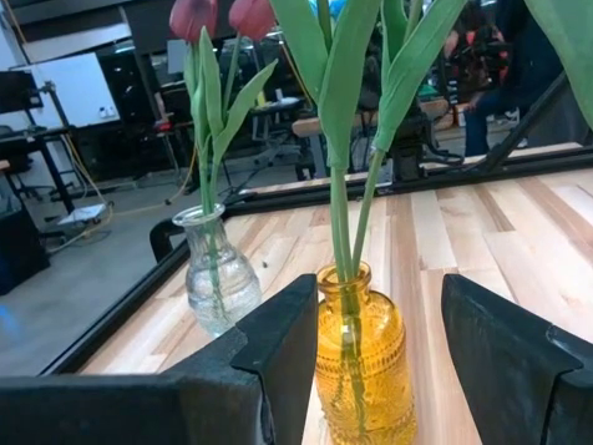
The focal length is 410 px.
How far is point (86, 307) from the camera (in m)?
2.42
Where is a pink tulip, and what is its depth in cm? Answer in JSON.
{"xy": [187, 19], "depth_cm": 33.8}
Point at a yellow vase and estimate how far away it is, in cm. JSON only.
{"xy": [361, 364], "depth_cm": 23.2}
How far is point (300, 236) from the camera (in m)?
0.65
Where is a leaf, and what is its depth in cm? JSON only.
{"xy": [295, 16], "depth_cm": 14.2}
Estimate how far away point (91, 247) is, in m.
3.46
